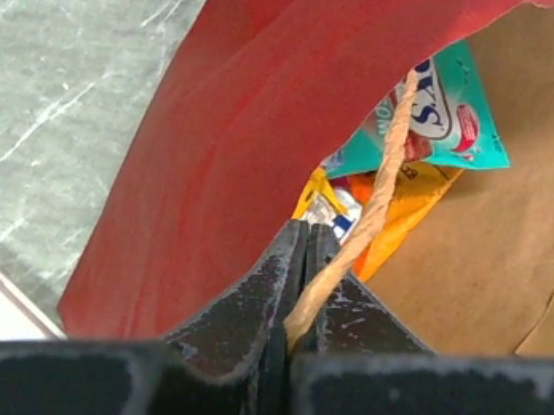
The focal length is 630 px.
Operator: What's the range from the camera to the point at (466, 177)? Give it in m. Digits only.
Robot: 0.384
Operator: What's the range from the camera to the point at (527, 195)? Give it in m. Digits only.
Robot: 0.371
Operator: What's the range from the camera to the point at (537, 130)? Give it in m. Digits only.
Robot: 0.364
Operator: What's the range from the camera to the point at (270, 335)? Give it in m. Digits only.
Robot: 0.086
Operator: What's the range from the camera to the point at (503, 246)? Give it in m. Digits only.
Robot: 0.377
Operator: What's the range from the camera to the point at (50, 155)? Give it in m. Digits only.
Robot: 0.418
